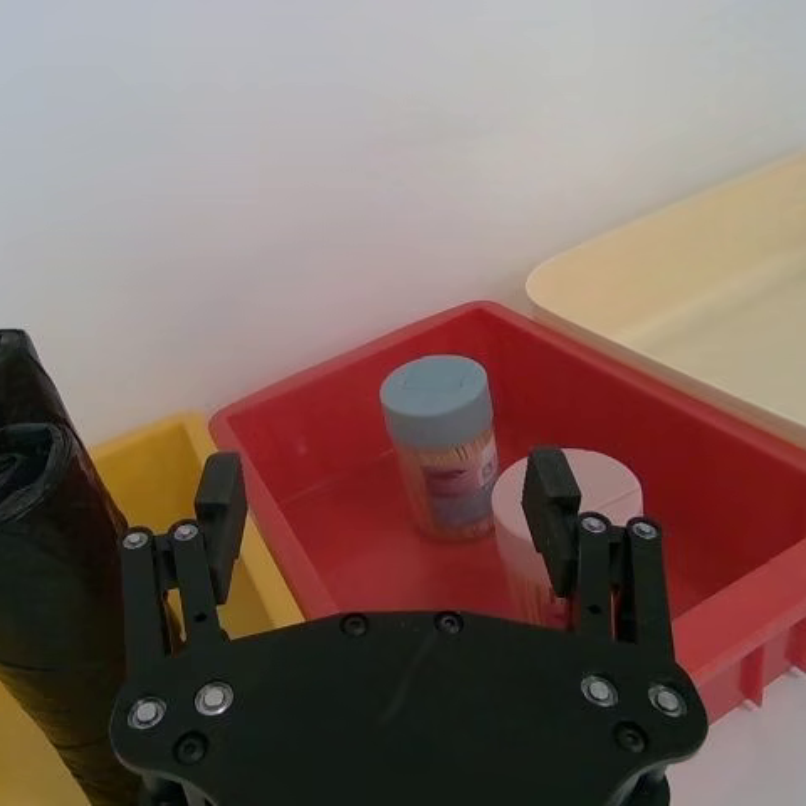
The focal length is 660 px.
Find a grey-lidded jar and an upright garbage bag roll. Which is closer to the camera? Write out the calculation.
Grey-lidded jar: pixel (440, 449), depth ~ 29.6 cm
Upright garbage bag roll: pixel (5, 588), depth ~ 15.1 cm
Comparison: 15.1 < 29.6
Closer: upright garbage bag roll
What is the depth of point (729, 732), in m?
0.235
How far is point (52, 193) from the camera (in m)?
0.323
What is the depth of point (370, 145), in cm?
38.6
